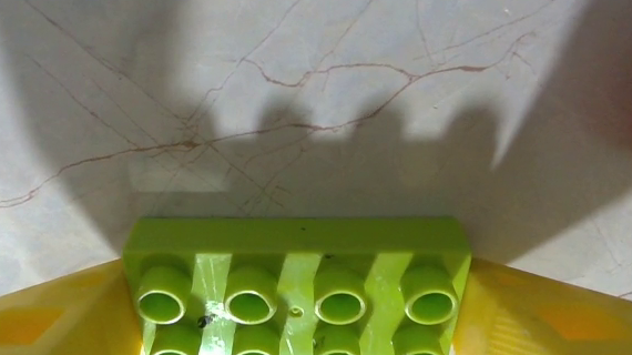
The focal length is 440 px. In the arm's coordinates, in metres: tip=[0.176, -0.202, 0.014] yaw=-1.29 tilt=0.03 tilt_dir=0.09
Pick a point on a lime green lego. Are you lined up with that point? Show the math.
Lime green lego: pixel (296, 294)
Spot straight below the gripper: (295, 282)
Offset right in the image ≈ 0.000 m
Offset up in the image ≈ 0.004 m
Image right, in the arm's axes = (cos(yaw), sin(yaw)) = (cos(-1.29), sin(-1.29)) = (0.277, -0.961)
Image up, in the arm's axes = (-sin(yaw), cos(yaw)) = (0.961, 0.277)
Move = offset right · image right + offset up · image up = 0.000 · (0.277, -0.961) + 0.004 · (0.961, 0.277) = (0.004, 0.001) m
Goal = tip + move = (0.176, -0.202) + (0.004, 0.001) = (0.180, -0.201) m
Length of the move = √(0.004² + 0.001²) = 0.004 m
Lined up (within 0.02 m)? 0.004 < 0.02, so yes
